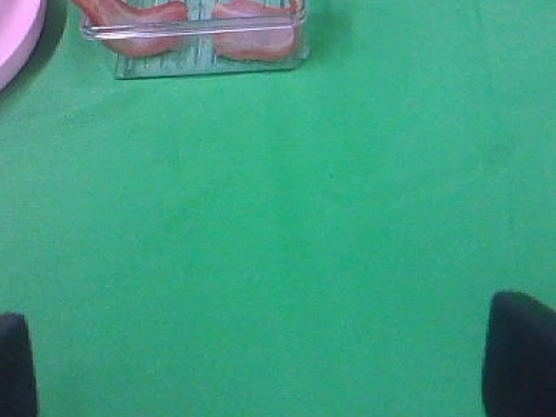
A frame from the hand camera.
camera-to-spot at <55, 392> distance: 13.4 in
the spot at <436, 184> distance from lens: 15.1 in
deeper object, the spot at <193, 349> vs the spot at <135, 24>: The spot at <135, 24>
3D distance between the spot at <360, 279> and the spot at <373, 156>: 2.9 in
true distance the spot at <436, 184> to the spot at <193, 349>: 6.0 in
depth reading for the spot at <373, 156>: 15.5 in
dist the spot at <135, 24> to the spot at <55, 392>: 8.6 in
